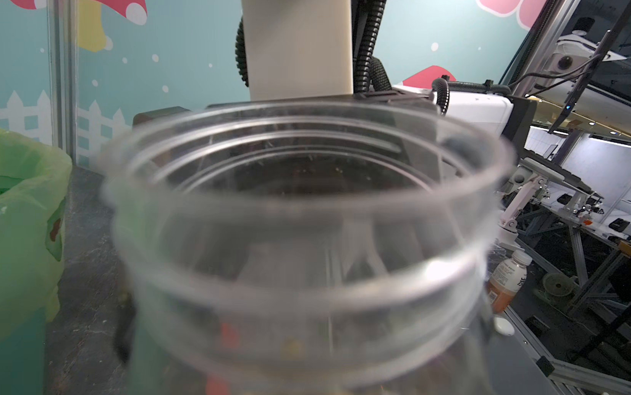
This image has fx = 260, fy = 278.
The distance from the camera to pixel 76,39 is 0.576 metres.
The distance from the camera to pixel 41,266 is 0.175 metres.
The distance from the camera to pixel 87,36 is 0.575 metres.
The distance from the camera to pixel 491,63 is 0.589 metres.
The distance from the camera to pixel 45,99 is 0.575 metres.
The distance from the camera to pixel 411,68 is 0.591 metres.
